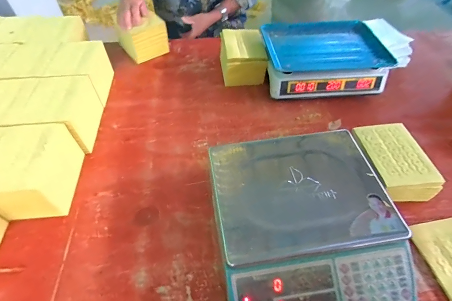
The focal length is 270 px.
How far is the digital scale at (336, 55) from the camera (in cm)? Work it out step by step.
Edge pixels: (267, 66), (395, 60)
Physical span ~ 39.0 cm
Span in pixels = sqrt((395 - 267)**2 + (66 - 60)**2) = 128 px
Depth = focal length * physical span / span in pixels = 270 * 39.0 / 128 = 82.3 cm
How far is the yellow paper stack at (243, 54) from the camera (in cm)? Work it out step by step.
Edge pixels: (243, 29), (243, 85)
Physical span ~ 17.2 cm
Span in pixels = 85 - 29 = 56 px
Depth = focal length * physical span / span in pixels = 270 * 17.2 / 56 = 82.9 cm
